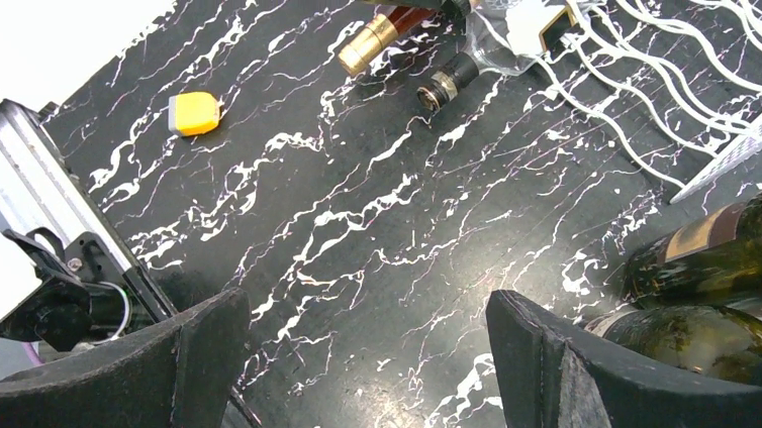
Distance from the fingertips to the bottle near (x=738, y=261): 22.4cm.
